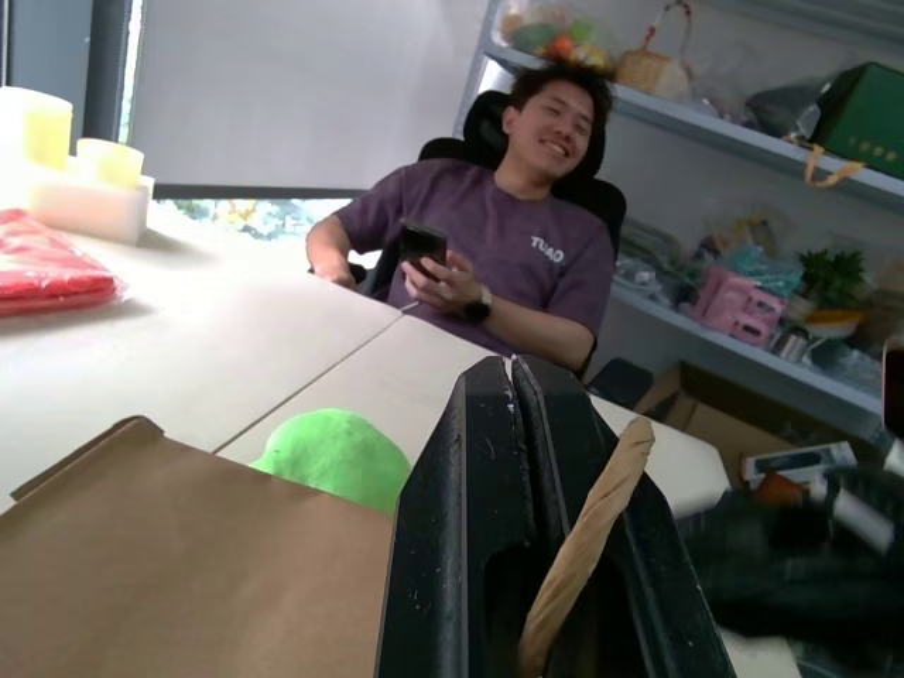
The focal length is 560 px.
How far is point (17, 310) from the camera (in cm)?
39.8
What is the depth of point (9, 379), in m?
0.340
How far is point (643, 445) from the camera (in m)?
0.066
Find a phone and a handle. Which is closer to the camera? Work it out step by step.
Phone: at (418, 240), depth: about 90.2 cm
Handle: at (852, 168), depth: about 122.4 cm
Compare the depths: 90.2 < 122.4
Closer: phone
